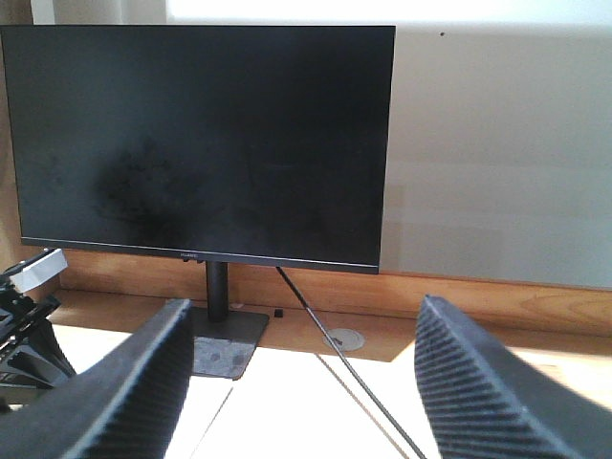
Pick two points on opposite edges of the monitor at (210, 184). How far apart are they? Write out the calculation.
Real size ≈ 53.7 cm
Edge pixels: (17, 184), (383, 184)
Size in pixels = 383 - 17 = 366 px
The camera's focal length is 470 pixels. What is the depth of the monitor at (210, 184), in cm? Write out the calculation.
Distance from the camera = focal length × real size / size in pixels = 470 × 53.7 / 366 = 69.0 cm
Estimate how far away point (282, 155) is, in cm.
64.3
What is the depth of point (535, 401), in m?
0.073
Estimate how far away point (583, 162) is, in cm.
129.3
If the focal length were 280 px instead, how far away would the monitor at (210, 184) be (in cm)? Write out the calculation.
Distance from the camera = focal length × real size / size in pixels = 280 × 53.7 / 366 = 41.1 cm
